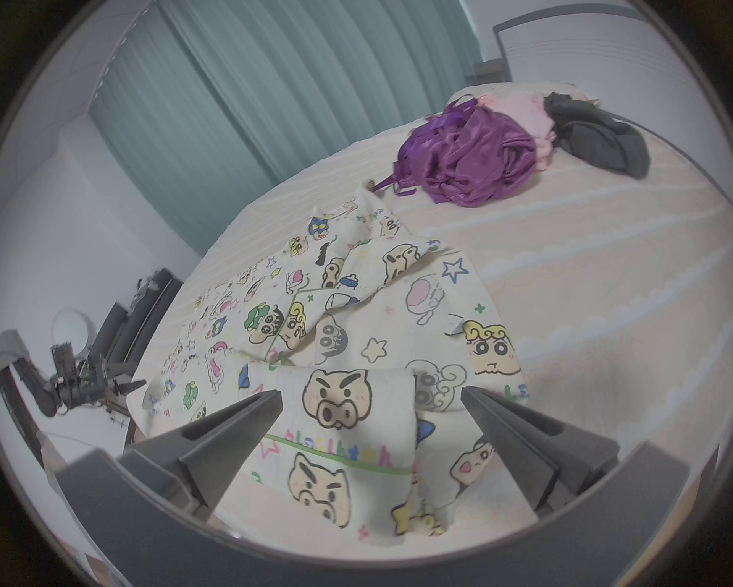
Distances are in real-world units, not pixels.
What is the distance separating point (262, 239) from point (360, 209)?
37.1 cm

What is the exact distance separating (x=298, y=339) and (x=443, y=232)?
0.194m

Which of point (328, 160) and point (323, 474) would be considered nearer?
point (323, 474)

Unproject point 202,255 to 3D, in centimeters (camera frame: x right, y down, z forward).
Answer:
(-199.5, -47.2, 195.7)

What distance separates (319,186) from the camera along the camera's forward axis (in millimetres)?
588

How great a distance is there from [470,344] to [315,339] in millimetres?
131

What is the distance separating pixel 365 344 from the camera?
0.167m

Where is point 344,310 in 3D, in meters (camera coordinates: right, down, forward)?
(-0.021, 0.017, 0.192)

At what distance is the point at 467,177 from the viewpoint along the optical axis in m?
0.193

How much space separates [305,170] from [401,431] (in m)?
1.286

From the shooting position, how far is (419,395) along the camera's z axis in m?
0.118

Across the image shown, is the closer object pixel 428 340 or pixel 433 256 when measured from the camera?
pixel 428 340

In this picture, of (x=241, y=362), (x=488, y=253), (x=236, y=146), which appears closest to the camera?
(x=488, y=253)

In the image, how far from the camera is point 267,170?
1326mm

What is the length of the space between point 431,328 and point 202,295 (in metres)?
0.584

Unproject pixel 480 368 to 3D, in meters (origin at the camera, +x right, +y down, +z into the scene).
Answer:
(0.074, 0.048, 0.113)

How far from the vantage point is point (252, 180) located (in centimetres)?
137.1

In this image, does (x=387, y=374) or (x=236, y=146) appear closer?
(x=387, y=374)

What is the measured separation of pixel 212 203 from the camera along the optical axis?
147.7cm

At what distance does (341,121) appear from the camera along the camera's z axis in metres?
1.076

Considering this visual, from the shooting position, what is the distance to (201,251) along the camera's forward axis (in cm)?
191.3

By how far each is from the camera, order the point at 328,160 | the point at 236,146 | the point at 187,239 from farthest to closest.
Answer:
the point at 187,239 > the point at 236,146 > the point at 328,160

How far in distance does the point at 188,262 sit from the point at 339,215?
101.17 inches
